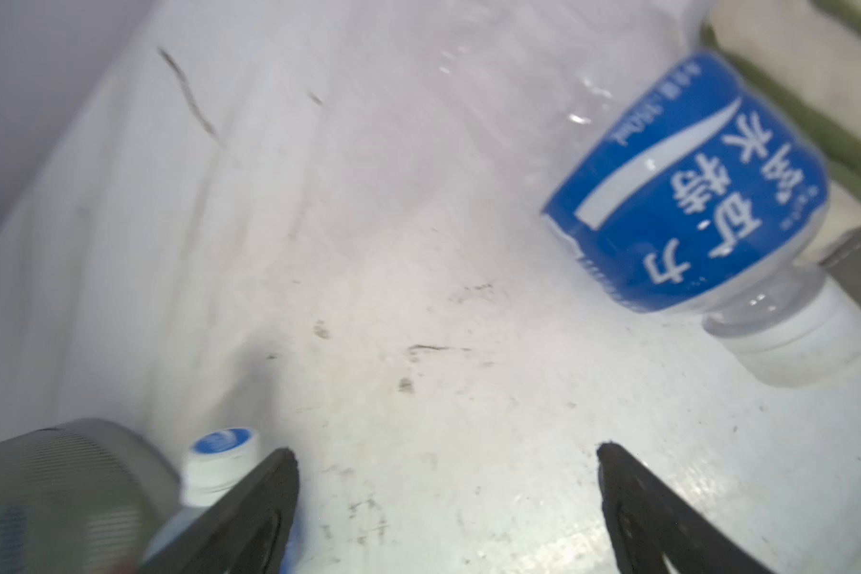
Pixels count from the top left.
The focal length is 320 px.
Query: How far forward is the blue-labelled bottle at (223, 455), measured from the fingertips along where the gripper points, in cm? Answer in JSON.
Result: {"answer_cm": 3.9}
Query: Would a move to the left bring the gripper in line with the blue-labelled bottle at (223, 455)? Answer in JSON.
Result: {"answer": true}
